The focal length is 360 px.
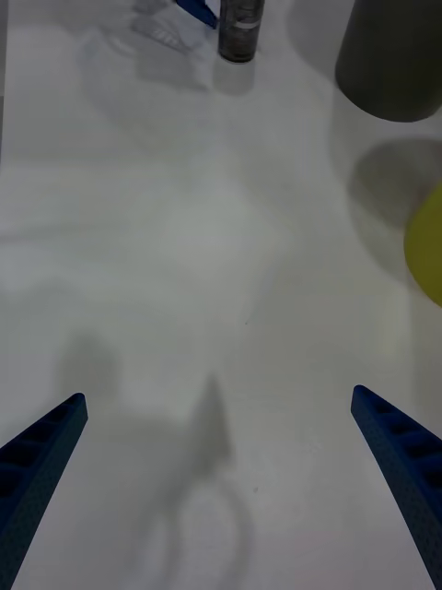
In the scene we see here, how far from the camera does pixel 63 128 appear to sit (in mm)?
413

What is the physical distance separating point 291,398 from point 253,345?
0.193 ft

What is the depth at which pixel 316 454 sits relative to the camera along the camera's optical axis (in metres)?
0.314

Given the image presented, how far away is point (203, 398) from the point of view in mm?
316

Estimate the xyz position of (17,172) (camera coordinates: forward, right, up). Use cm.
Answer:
(38.1, -21.3, 13.3)

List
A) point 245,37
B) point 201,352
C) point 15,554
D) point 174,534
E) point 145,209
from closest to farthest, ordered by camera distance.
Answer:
point 15,554 → point 174,534 → point 201,352 → point 145,209 → point 245,37

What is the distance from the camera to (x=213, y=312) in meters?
0.347

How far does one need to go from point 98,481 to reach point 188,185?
0.994 ft

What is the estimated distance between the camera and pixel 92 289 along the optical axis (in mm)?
342

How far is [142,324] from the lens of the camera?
1.093ft

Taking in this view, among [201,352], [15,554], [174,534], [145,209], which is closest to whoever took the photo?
[15,554]

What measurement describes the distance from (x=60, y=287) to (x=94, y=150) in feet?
0.560

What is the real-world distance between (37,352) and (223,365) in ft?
0.536

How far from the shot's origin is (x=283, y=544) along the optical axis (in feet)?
0.934

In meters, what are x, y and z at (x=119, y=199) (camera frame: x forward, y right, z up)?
(0.385, -0.104, 0.104)

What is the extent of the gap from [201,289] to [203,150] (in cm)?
18.3

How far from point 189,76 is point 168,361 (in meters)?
0.388

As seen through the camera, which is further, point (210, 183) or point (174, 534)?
point (210, 183)

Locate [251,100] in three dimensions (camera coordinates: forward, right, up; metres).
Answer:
(0.478, 0.046, 0.262)

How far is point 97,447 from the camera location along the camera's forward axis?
0.953 ft

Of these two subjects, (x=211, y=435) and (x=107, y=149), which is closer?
(x=211, y=435)

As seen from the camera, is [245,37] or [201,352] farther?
[245,37]

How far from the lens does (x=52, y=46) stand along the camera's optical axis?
46.7cm
